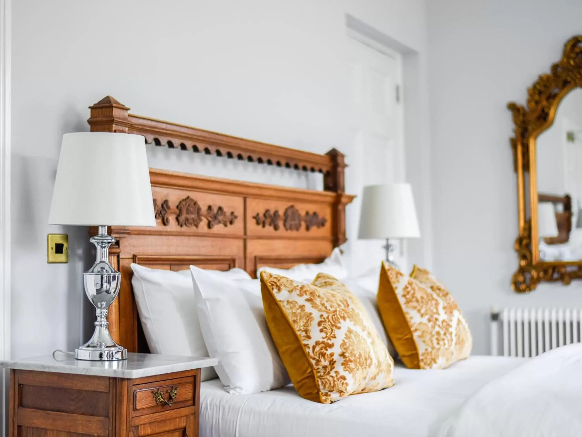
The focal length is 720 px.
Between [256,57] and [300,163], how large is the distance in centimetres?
52

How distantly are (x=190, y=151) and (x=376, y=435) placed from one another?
138 cm

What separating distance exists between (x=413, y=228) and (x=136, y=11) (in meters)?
1.68

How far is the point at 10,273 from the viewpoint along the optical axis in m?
2.06

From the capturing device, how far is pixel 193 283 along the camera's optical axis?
228cm

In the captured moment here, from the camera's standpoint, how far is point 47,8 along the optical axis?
2.22 m

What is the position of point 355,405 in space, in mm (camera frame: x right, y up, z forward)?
(174, -506, 1947)

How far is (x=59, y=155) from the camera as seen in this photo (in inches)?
81.5

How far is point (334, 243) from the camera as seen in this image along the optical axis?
3515 millimetres

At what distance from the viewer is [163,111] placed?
2.67m

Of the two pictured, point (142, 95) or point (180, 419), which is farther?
point (142, 95)

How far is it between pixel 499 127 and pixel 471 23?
740mm

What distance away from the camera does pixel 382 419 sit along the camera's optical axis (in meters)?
1.84

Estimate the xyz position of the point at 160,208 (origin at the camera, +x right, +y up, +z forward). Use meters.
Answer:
(-0.45, 0.03, 2.48)

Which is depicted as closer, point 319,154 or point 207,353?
point 207,353

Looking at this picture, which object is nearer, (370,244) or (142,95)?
(142,95)

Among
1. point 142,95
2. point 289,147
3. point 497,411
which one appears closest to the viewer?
point 497,411

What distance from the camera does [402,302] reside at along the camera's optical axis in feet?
8.91

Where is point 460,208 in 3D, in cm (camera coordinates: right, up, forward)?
(111, 6, 472)

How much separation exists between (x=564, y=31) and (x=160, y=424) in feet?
12.0

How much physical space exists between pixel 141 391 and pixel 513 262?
128 inches

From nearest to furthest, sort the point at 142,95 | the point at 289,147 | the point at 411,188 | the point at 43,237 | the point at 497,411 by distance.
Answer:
the point at 497,411 < the point at 43,237 < the point at 142,95 < the point at 289,147 < the point at 411,188

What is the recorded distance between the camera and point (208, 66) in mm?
2914
